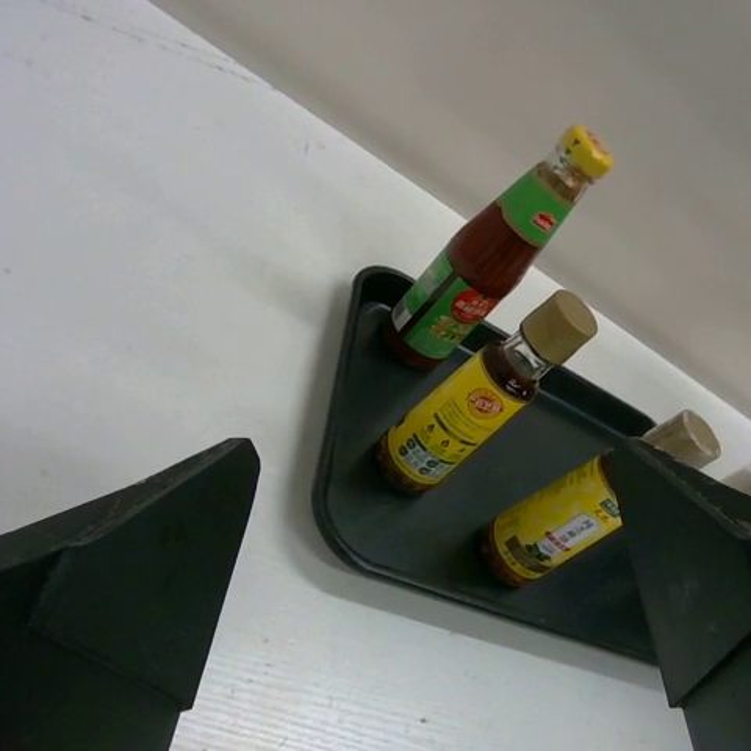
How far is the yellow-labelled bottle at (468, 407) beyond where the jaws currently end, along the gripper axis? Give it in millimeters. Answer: The yellow-labelled bottle at (468, 407) is 109 mm ahead.
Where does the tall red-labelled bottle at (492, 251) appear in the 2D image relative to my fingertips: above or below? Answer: In the 2D image, the tall red-labelled bottle at (492, 251) is above the fingertips.
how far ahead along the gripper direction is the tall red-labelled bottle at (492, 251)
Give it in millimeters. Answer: Around 217 mm forward.
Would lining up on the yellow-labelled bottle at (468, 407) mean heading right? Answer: Yes.
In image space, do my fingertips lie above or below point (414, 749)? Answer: The fingertips appear above point (414, 749) in the picture.
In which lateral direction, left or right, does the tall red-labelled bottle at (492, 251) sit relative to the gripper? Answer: Right, I think.
